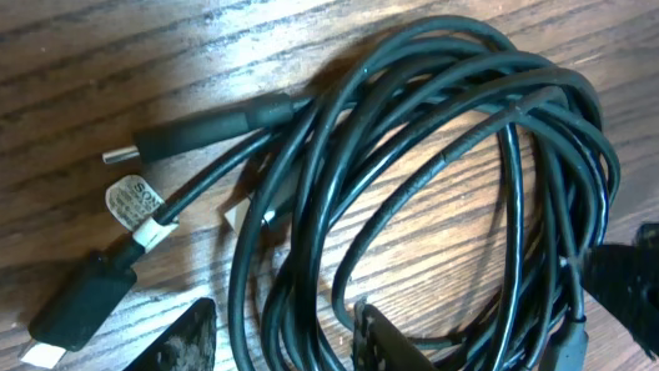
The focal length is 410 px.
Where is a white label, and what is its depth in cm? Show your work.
Location: (132, 197)
Endpoints: (116, 183), (147, 218)
Apparent size = √((147 − 116)² + (218 − 183)²) = 47 px
True size ≈ 1.1 cm
Distance = focal length × true size / apparent size = 410 × 1.1 / 47 = 9.6 cm
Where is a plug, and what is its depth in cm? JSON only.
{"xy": [559, 365], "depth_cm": 16.2}
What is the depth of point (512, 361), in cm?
15.2
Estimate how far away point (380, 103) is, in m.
0.094
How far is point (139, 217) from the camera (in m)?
0.093
